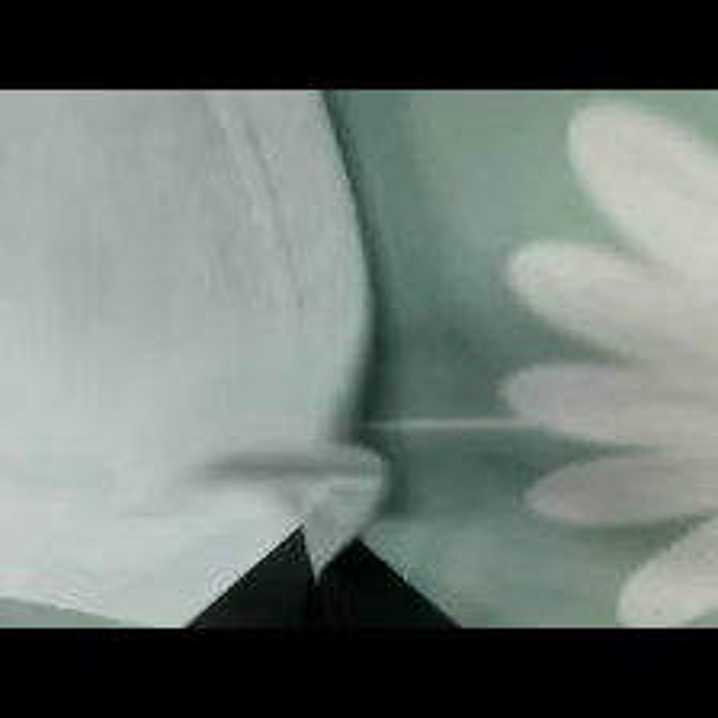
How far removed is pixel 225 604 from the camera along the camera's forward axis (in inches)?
5.51
